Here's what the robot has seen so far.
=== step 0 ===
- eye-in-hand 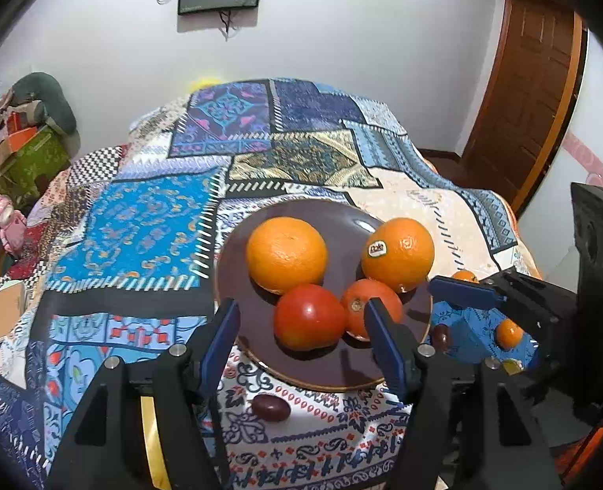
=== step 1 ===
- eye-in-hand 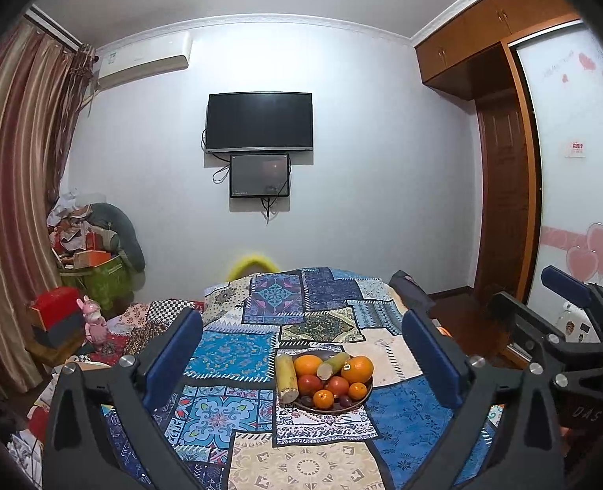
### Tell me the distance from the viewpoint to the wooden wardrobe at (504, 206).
62.3 inches

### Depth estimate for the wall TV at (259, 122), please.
57.2 inches

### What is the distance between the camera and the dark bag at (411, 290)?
67.8 inches

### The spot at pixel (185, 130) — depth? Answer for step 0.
15.9 inches

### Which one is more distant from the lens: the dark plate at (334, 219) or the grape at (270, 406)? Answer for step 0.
The dark plate

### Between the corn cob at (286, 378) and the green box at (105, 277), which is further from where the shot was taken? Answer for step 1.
The green box

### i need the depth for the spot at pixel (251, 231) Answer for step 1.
65.2 inches

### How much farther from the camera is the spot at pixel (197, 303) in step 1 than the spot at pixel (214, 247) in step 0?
33.0 inches

